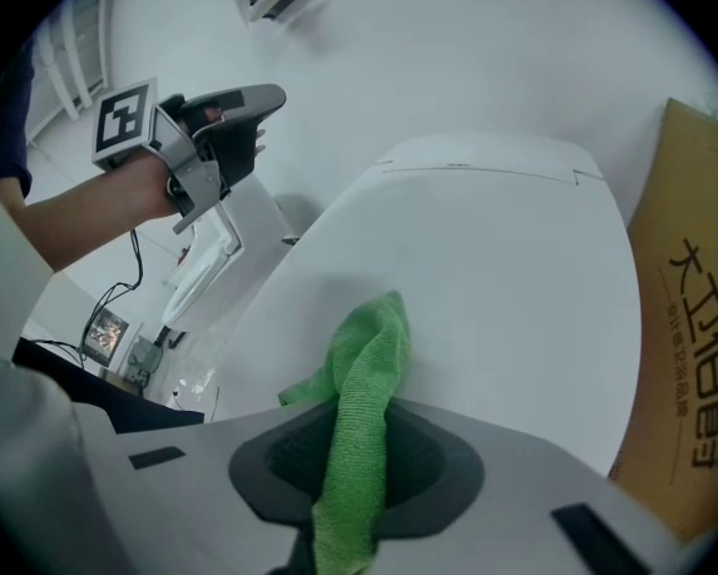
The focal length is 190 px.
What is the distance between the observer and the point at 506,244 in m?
0.144

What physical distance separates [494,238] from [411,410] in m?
0.162

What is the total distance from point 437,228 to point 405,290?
8.1 cm

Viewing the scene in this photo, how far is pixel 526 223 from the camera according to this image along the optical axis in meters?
0.145

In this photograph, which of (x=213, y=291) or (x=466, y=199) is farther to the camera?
(x=213, y=291)

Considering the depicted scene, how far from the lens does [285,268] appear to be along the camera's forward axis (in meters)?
0.266

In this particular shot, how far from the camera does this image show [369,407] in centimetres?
8.8

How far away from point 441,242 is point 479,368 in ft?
0.395

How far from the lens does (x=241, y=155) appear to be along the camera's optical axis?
171 mm

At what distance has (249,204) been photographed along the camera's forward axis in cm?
67.4

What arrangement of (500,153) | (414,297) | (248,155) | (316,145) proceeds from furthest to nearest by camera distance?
1. (316,145)
2. (500,153)
3. (248,155)
4. (414,297)

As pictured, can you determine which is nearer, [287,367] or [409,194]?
[287,367]

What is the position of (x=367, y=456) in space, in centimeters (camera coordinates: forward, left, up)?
(7.4, -0.4, -8.4)

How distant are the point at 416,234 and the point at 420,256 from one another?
0.032 metres

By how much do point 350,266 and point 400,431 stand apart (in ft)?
0.545

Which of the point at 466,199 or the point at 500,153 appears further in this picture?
the point at 500,153

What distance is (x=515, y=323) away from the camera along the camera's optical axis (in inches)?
4.26

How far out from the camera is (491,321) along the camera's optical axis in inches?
4.61

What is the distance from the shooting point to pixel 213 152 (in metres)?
0.147

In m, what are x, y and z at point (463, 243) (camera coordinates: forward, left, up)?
(0.165, -0.098, 0.042)

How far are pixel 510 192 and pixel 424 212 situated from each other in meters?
0.108

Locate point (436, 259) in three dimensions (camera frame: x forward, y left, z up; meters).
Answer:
(0.167, -0.071, 0.026)

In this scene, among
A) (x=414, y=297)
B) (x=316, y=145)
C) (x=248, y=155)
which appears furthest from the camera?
(x=316, y=145)
